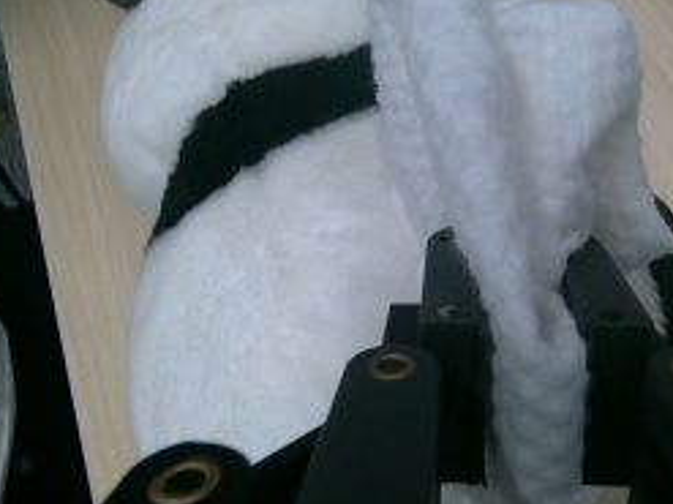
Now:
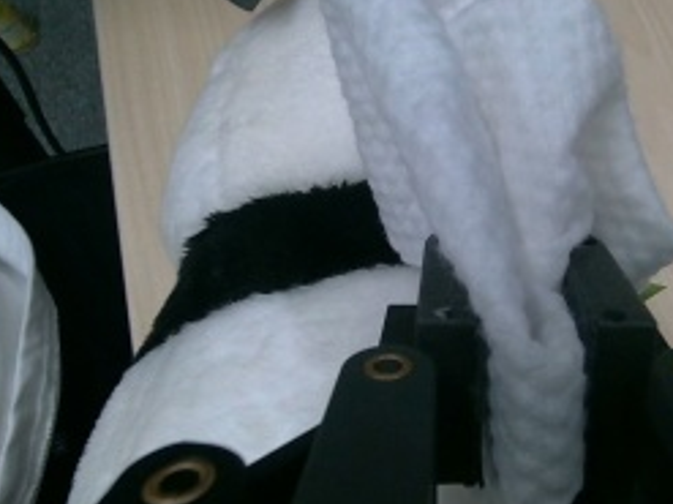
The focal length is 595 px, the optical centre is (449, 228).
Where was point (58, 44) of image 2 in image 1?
hidden
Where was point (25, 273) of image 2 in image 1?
out of view
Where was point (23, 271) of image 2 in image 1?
out of view
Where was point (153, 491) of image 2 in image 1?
on the gripper
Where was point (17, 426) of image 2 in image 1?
out of view
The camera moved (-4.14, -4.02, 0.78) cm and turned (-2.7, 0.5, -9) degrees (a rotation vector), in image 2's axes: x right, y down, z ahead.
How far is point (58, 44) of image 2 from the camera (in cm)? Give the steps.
In image 1: hidden, so can't triangulate
Depth ≈ 110.0 cm
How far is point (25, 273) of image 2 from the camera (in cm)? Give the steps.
In image 1: out of view, so can't triangulate
Depth ≈ 31.8 cm
